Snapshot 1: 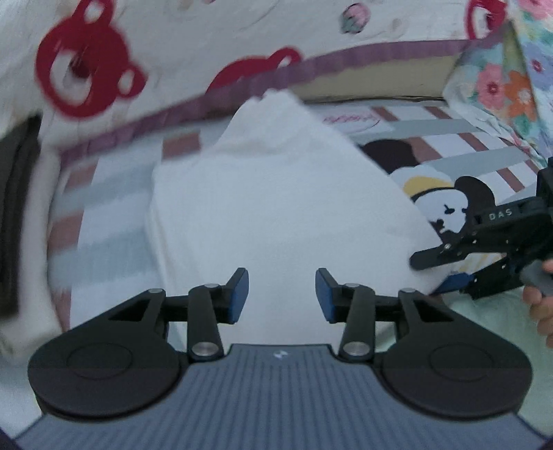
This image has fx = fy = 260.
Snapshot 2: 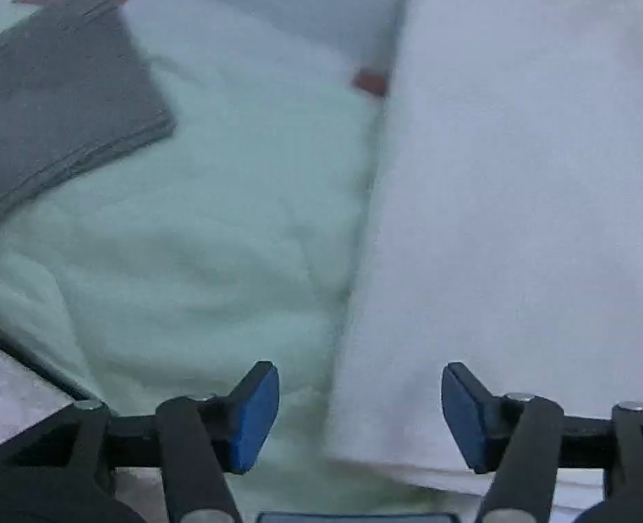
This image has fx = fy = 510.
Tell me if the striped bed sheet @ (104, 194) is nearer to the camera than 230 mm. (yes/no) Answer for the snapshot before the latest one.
no

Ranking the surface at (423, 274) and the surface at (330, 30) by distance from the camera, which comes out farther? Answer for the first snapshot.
surface at (330, 30)

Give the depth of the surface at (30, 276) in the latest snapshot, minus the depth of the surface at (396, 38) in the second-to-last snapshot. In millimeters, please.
-239

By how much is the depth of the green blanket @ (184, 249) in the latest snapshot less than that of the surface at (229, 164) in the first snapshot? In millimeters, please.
113

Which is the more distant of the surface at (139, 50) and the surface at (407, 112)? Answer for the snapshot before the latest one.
surface at (407, 112)

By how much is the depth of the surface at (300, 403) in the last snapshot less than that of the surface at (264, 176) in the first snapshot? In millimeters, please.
108

